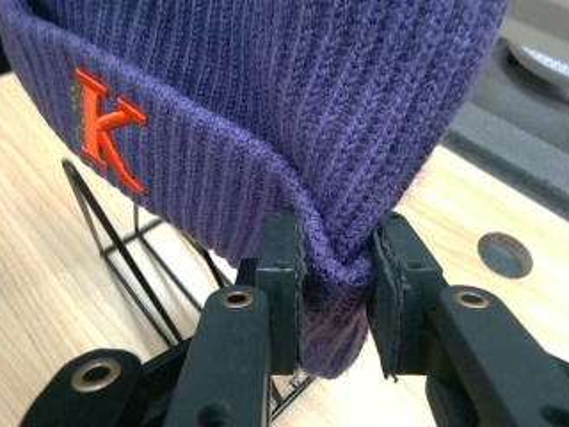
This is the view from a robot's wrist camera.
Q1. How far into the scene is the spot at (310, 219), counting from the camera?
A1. 8.4 cm.

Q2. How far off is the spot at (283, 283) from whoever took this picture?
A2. 6.9 cm.

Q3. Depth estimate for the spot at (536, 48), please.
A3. 112.8 cm.

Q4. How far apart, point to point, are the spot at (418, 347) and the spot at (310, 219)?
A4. 3.3 cm.

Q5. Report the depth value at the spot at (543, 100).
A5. 150.6 cm.

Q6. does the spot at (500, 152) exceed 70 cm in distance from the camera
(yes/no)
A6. Yes.

